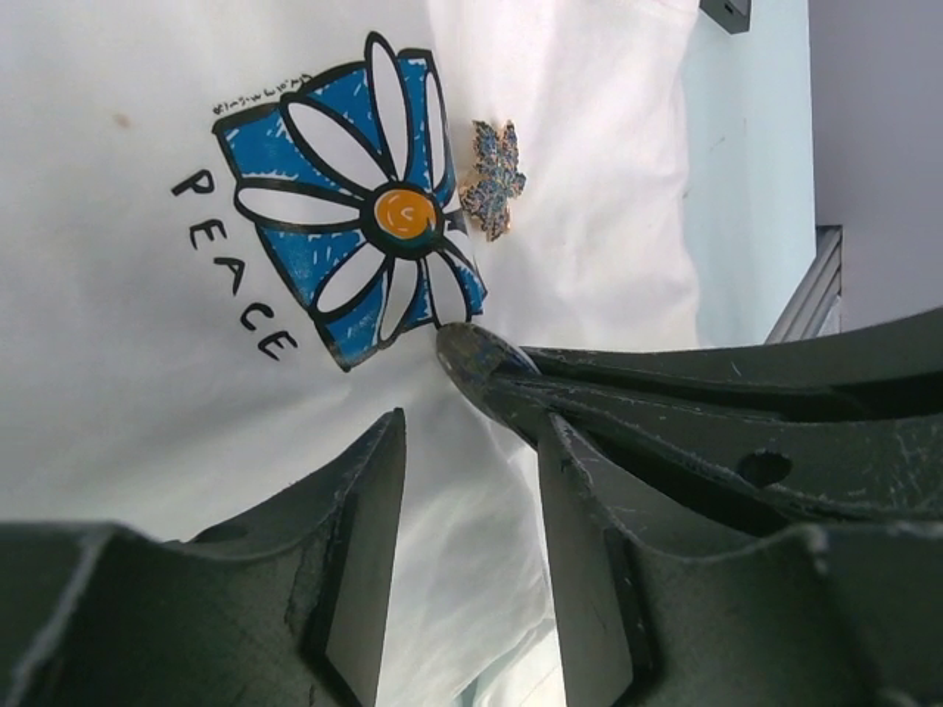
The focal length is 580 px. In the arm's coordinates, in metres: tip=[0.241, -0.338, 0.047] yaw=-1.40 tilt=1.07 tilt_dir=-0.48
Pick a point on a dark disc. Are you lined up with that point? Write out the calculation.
Dark disc: at (475, 351)
Where the gripper would land, going straight down: (469, 425)
Gap right in the image: about 0.014 m
Gap up in the image: about 0.018 m
Image right, in the arm's axes = (cos(yaw), sin(yaw)) = (cos(-1.40), sin(-1.40)) = (0.170, -0.985)
Image up, in the arm's axes = (-sin(yaw), cos(yaw)) = (0.985, 0.170)
Move = gap right * image right + gap up * image up = 0.014 * (0.170, -0.985) + 0.018 * (0.985, 0.170) = (0.020, -0.011) m
Target = tip + move = (0.241, -0.338) + (0.020, -0.011) = (0.261, -0.349) m
Length of the move = sqrt(0.020^2 + (-0.011)^2) = 0.023 m
Lined up (within 0.02 m)? 0.023 >= 0.02, so no
